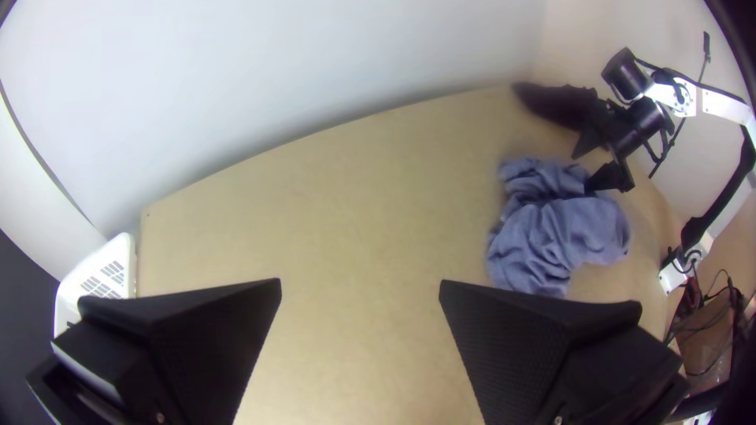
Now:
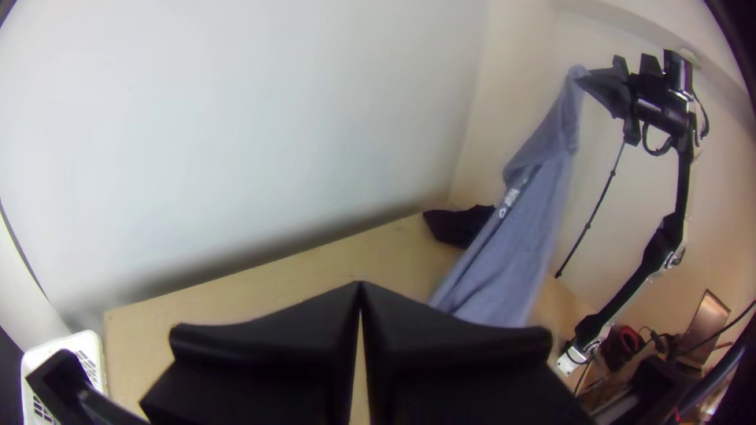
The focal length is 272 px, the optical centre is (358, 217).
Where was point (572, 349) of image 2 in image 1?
[675, 262]
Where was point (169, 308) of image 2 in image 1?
[214, 189]
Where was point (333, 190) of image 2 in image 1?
[407, 56]
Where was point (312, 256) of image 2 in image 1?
[388, 118]
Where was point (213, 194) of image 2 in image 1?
[267, 61]
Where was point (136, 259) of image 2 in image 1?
[182, 151]
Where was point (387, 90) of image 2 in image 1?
out of view
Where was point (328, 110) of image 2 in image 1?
out of view
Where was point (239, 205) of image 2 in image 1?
[299, 73]
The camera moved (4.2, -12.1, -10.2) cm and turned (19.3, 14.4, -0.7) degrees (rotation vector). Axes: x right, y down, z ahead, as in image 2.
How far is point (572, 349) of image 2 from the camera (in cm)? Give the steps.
Same point in image 1: (675, 262)
Lens distortion: too large to triangulate
Depth ≈ 43.1 cm
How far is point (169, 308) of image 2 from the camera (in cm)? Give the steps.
Same point in image 1: (214, 189)
Lens distortion: too large to triangulate
Depth ≈ 49.3 cm
